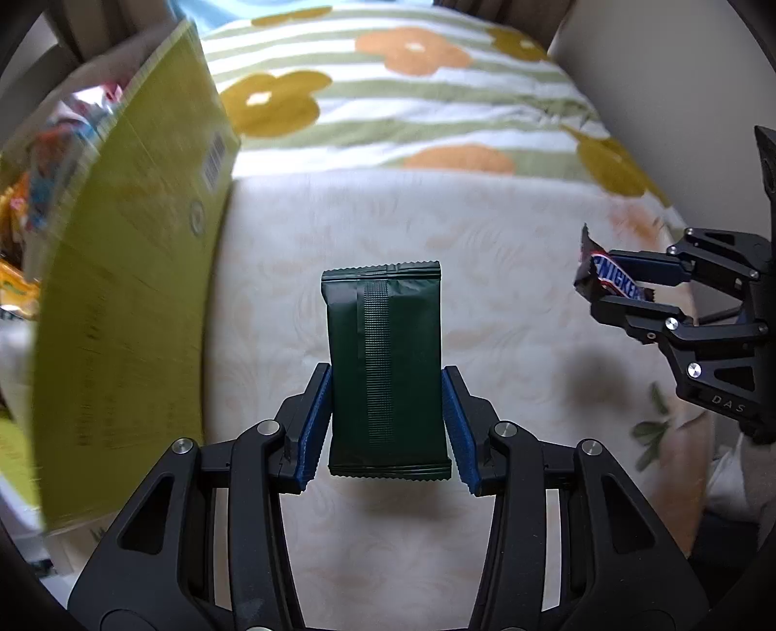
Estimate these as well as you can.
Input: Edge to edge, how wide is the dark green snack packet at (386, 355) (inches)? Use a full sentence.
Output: A grasp on the dark green snack packet at (386, 355) requires a jaw opening of about 1.6 inches.
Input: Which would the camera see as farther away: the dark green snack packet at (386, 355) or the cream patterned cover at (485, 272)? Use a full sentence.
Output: When the dark green snack packet at (386, 355) and the cream patterned cover at (485, 272) are compared by camera distance, the farther is the cream patterned cover.
